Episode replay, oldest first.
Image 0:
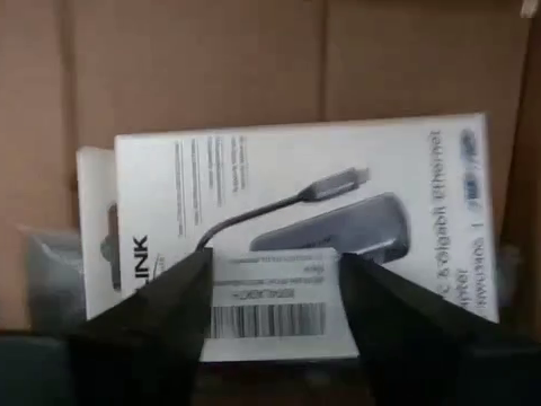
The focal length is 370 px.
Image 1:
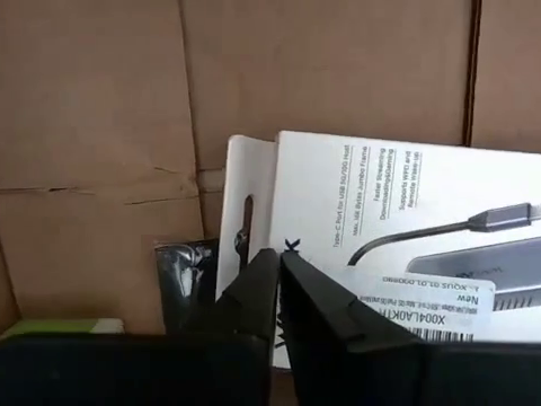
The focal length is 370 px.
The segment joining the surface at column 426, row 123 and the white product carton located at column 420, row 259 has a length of 5.1 centimetres.
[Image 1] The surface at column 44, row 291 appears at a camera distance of 13.6 centimetres.
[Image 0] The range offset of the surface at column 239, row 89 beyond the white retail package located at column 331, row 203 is 2.8 centimetres.
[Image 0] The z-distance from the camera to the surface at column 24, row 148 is 13.8 centimetres.
